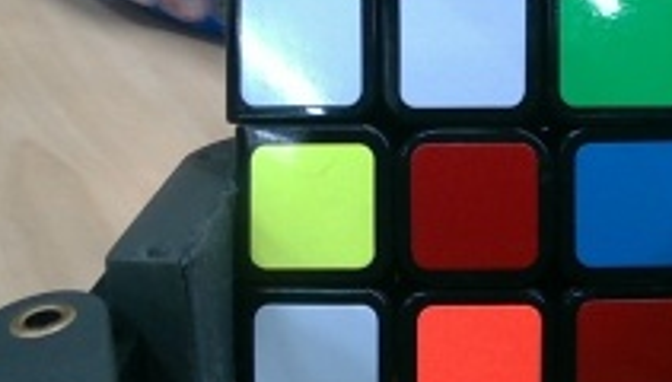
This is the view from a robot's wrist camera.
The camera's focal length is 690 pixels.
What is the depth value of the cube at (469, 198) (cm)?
8.2 centimetres
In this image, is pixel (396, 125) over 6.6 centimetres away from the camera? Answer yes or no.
yes
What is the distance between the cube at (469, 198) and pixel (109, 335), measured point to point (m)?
0.042 metres
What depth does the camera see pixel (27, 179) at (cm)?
21.8 centimetres
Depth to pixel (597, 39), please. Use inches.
3.1 inches
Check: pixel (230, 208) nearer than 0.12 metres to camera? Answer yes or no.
yes
